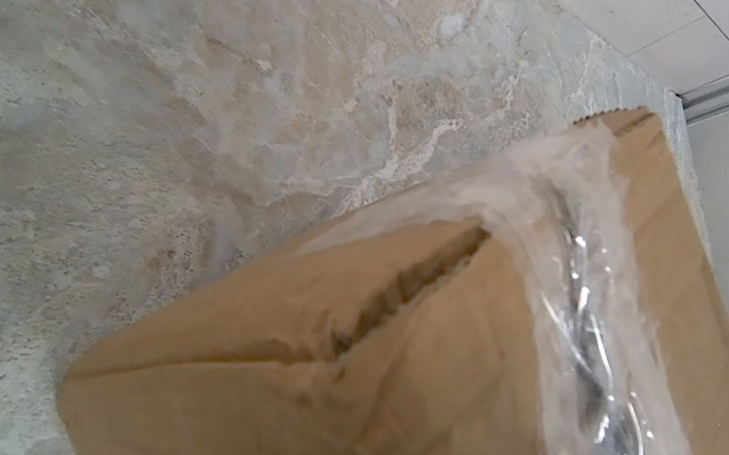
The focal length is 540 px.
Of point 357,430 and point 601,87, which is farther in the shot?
point 601,87

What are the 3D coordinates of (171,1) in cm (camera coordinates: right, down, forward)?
(-8.6, -9.3, 24.1)

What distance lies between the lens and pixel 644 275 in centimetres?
11.7

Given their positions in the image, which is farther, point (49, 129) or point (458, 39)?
point (458, 39)

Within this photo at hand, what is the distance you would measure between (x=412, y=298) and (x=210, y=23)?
21.7 centimetres

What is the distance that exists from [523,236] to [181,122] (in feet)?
0.59

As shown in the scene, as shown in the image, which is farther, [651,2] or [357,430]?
[651,2]

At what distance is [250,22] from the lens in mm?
267

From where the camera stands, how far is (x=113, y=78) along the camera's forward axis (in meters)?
0.22

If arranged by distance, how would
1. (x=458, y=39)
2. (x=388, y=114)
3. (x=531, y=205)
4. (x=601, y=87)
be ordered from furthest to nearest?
(x=601, y=87)
(x=458, y=39)
(x=388, y=114)
(x=531, y=205)

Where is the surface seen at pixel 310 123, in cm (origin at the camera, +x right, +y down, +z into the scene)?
(-2.8, -4.9, 27.8)

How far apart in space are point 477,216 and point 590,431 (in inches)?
1.65

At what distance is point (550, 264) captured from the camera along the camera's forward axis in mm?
96

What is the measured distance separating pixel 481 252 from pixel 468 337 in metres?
0.01

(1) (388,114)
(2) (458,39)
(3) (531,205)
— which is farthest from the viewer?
(2) (458,39)

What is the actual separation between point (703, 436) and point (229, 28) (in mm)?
237

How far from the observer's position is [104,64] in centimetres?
21.5

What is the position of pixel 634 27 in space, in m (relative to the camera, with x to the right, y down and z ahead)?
(0.294, -0.203, 0.593)

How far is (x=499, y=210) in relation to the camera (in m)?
0.09

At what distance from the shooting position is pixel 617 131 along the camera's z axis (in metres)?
0.13

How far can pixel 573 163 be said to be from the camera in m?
0.11

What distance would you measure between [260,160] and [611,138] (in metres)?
0.17

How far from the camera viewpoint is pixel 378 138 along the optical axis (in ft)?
1.01
